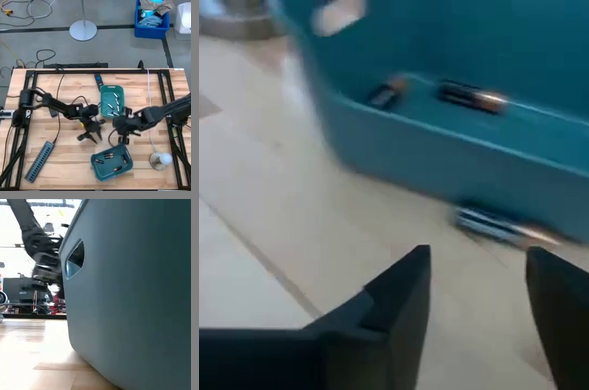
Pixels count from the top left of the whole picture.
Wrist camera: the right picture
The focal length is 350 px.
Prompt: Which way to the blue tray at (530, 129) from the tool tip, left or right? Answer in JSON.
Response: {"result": "right"}

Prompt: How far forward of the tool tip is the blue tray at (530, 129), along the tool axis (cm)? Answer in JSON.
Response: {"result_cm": 15.2}

